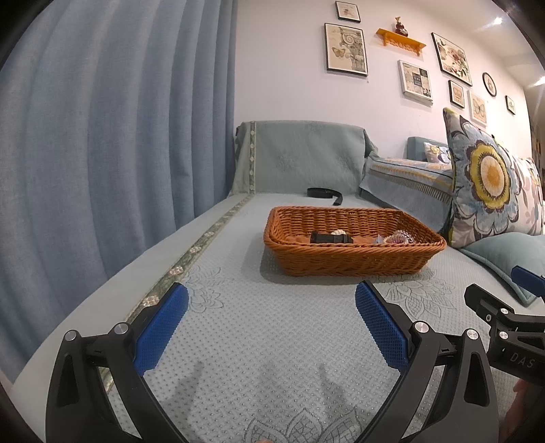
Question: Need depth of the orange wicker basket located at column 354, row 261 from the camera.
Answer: around 10.7 in

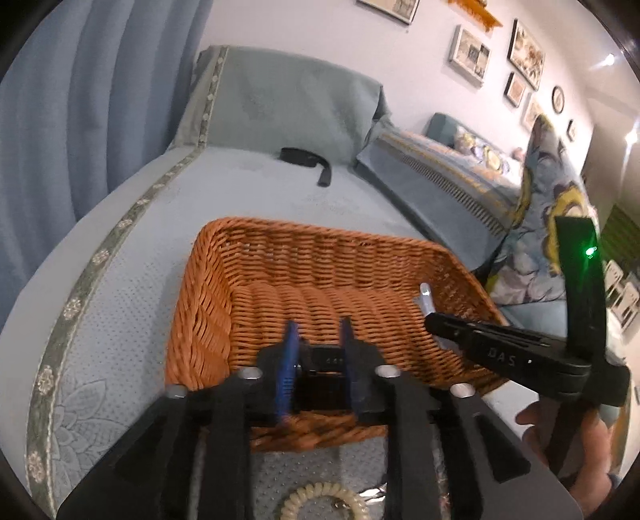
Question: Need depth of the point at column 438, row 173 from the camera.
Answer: around 23.0 in

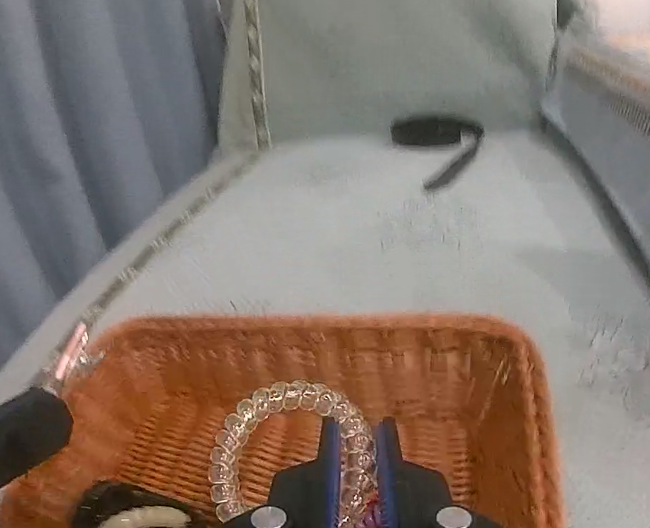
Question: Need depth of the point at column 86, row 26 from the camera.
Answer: around 24.1 in

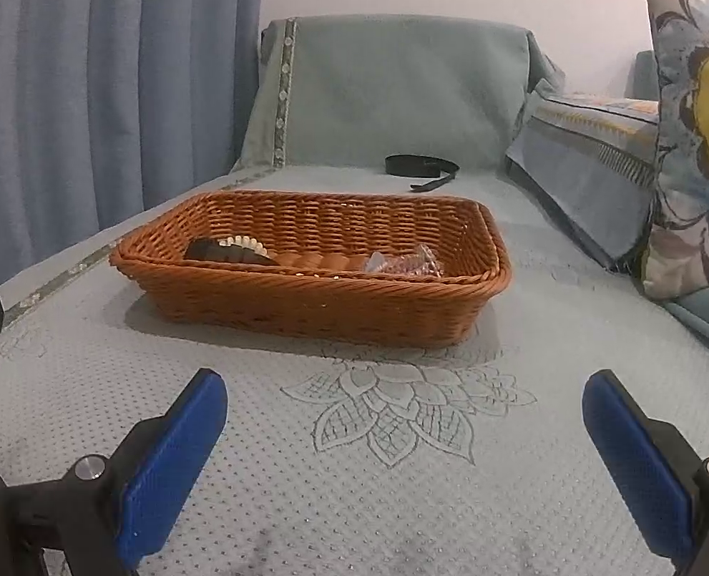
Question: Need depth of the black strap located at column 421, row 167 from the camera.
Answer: around 40.7 in

